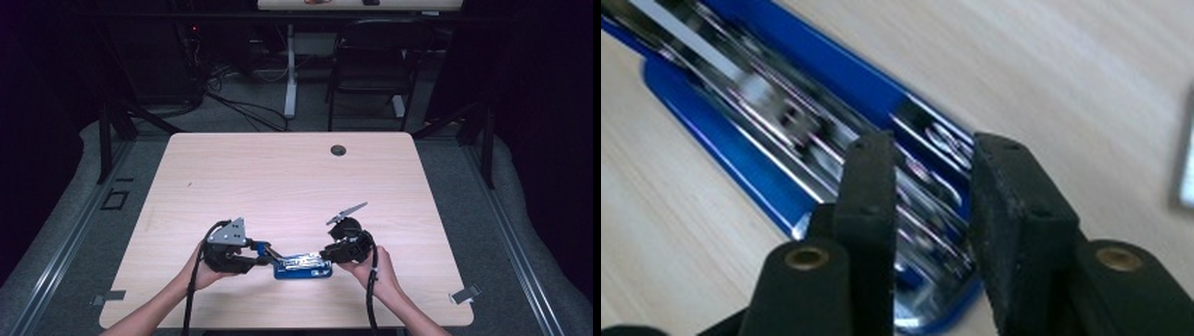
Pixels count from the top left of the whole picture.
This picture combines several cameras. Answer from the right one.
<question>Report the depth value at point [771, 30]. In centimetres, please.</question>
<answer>It's 17.0 centimetres away.</answer>
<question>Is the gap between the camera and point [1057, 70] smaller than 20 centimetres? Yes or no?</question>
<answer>yes</answer>
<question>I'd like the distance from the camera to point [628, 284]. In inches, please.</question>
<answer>Its depth is about 6.8 inches.</answer>
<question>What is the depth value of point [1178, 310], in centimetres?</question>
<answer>Its depth is about 5.7 centimetres.</answer>
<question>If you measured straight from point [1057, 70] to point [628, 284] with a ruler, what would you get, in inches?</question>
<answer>They're about 6.0 inches apart.</answer>
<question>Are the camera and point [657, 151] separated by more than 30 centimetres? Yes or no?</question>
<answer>no</answer>
